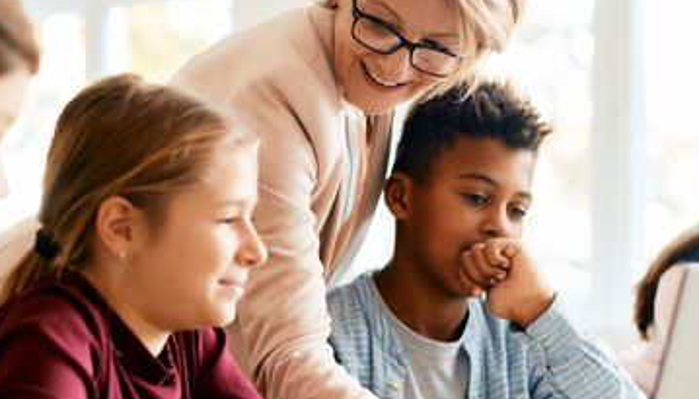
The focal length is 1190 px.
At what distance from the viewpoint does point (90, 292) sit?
1210mm

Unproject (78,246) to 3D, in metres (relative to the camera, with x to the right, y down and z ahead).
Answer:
(-0.28, 0.05, 1.24)

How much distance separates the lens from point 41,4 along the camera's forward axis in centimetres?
552

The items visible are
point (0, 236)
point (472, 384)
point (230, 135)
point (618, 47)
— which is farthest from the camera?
point (618, 47)

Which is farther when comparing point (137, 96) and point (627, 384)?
point (627, 384)

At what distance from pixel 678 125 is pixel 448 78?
2354 mm

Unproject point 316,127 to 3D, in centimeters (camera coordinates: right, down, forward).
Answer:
(-4, -9, 154)

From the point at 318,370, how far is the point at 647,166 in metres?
2.62

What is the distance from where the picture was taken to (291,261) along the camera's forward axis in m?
1.44

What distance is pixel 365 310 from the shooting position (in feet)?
5.98

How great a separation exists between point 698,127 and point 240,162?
2777 mm

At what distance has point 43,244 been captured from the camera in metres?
1.27

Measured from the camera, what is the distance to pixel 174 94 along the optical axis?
1.30 m

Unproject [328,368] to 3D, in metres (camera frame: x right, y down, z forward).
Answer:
(-0.02, 0.20, 1.39)

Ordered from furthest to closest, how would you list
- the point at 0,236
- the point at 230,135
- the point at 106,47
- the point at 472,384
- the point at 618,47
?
the point at 106,47
the point at 618,47
the point at 472,384
the point at 0,236
the point at 230,135

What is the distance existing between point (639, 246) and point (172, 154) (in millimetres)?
2778

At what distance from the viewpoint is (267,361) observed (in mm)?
1424

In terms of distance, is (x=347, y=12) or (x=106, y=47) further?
(x=106, y=47)

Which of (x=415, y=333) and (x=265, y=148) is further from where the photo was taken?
(x=415, y=333)

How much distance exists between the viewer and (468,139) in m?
1.89

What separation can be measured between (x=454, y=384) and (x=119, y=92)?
2.59 ft

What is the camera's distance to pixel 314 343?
4.64 feet

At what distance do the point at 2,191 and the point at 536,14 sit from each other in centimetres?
328
